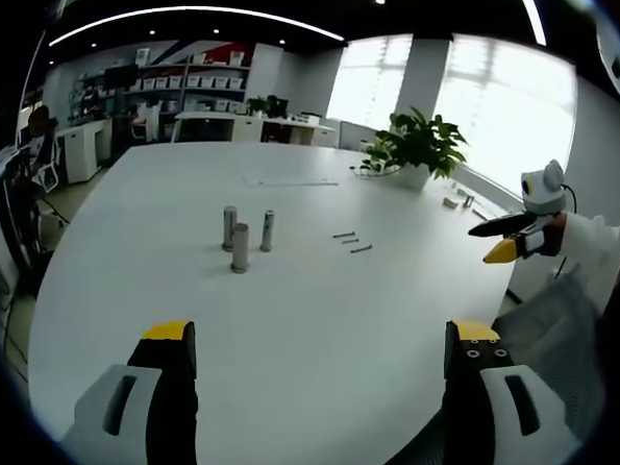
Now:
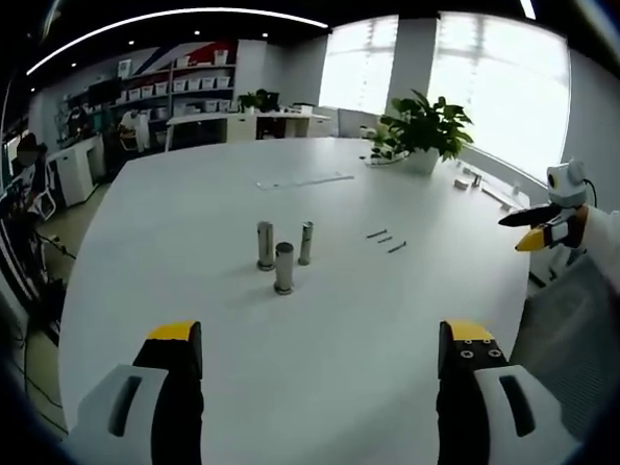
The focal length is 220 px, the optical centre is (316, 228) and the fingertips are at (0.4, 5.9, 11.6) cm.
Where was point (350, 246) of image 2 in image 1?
[314, 242]
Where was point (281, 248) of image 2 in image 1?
[237, 228]
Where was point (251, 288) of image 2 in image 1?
[211, 264]
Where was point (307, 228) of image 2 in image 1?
[269, 216]
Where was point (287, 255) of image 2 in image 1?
[241, 235]
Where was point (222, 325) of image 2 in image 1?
[177, 292]
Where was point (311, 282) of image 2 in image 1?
[267, 266]
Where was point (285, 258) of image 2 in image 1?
[240, 238]
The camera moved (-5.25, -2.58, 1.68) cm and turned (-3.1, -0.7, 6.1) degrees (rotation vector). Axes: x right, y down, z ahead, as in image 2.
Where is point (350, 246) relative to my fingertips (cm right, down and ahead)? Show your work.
Same point in image 1: (314, 242)
Lens distortion: small
Corrected for the turn = (314, 242) rotated by (3.1, 0.7, -6.1) degrees = (318, 230)
Disparity in x = 318 - 350 = -32 px
Pixels from centre = 318 - 316 = 2 px
Depth = (focal length · move right - pixels from centre · move ahead) / disparity = (220 · (-5.25) - 2 · 1.68) / (-32) = (-1155 - 3.36) / (-32) = -1158.36 / (-32) = 36.2 cm
Right of the camera ≈ 5.7 cm
Down from the camera ≈ 3.1 cm
From the fingertips = (right, down, depth) - fingertips = (5.7, 3.1, 36.2) - (0.4, 5.9, 11.6) = (5.3, -2.8, 24.6) cm
Between the fingers? no
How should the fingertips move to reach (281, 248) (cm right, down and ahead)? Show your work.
Same point in image 1: (237, 228)
Lens distortion: too large to triangulate
Depth ≈ 23.4 cm
Right of the camera = (x - centre x) · depth / focal length = (281 - 316) · 23.4 / 220 = -3.7 cm
Down from the camera = (y - centre y) · depth / focal length = (248 - 228) · 23.4 / 220 = 2.1 cm
From the fingertips = (right, down, depth) - fingertips = (-3.7, 2.1, 23.4) - (0.4, 5.9, 11.6) = (-4.1, -3.8, 11.8) cm
Between the fingers? no
